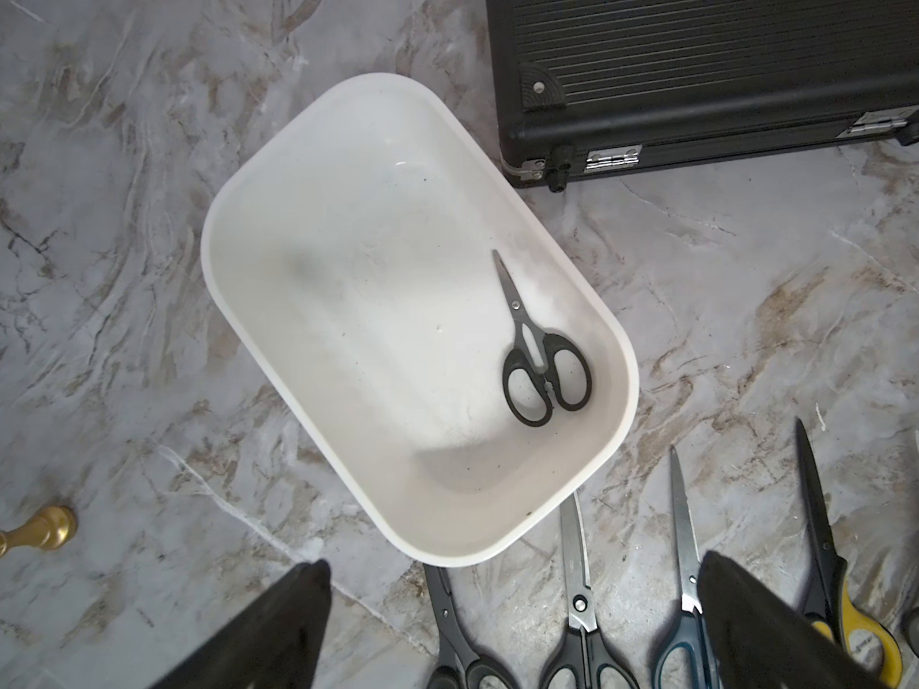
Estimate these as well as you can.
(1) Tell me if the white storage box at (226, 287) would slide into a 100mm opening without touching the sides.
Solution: no
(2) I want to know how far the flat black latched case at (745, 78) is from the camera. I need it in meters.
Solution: That's 0.210m.
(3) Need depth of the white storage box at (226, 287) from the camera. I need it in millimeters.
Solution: That's 219mm.
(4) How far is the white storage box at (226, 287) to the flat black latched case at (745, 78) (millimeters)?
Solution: Around 307mm, point to point.
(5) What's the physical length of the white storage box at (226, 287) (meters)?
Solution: 0.249m or so.
